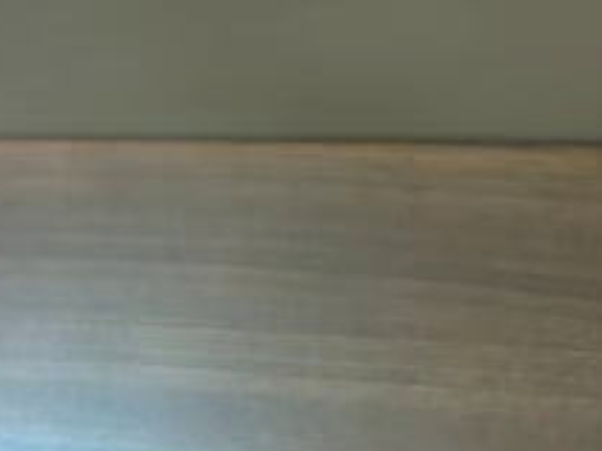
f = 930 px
How far does the spot at pixel 9,435 sit from the spot at pixel 534,306? Measure in cm.
Answer: about 32.0 centimetres
What distance separates the spot at pixel 235,221 from the camera? Measure in cm.
Answer: about 62.6 centimetres
How much is the distance from the spot at pixel 318,241 to the spot at pixel 566,135? Measure in cm.
Answer: about 17.1 centimetres
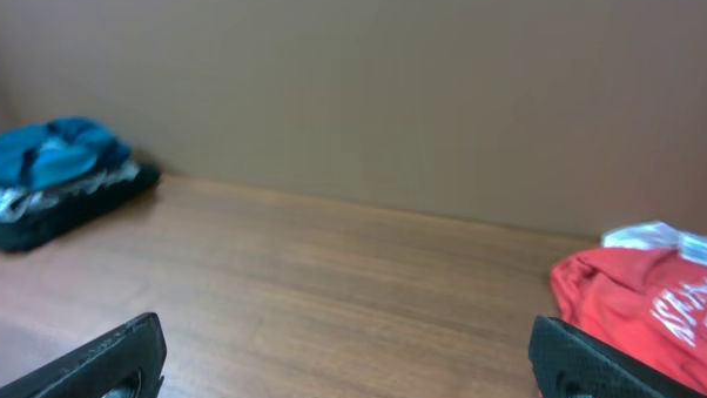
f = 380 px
How far does the spot at pixel 661,74 sit from the spot at pixel 468,134? Measure in cm.
Answer: about 22.5 centimetres
What distance separates the spot at pixel 468,134 from the camera? Measure in cm.
Answer: about 53.1 centimetres
How much is the distance from the spot at pixel 126,332 to the spot at pixel 534,119? Measure in cm.
Answer: about 51.9 centimetres
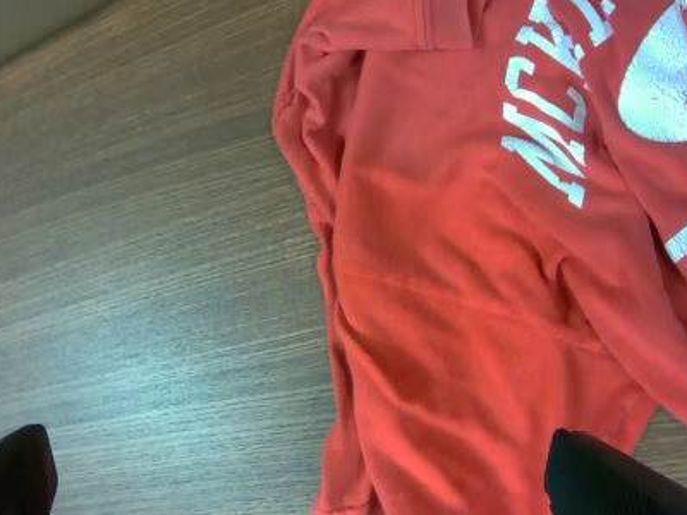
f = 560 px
How far does the spot at pixel 529,249 sit from the spot at pixel 632,285? Measure in cm.
Answer: about 3.9 centimetres
What distance separates the spot at pixel 24,273 from the camera? Measure in cm.
Answer: about 32.2 centimetres
How much is the distance from the spot at pixel 18,450 to the spot at pixel 658,215? Measure in cm.
Answer: about 21.0 centimetres
